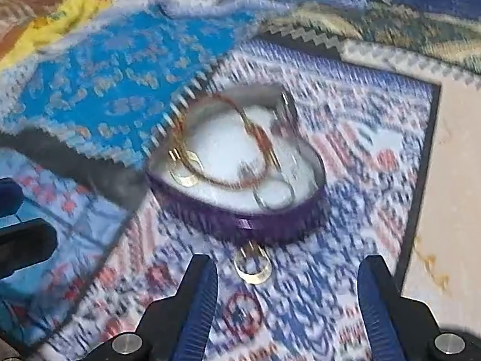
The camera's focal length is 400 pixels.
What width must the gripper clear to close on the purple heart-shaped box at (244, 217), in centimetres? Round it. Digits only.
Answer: 10
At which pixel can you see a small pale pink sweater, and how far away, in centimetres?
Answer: Not found
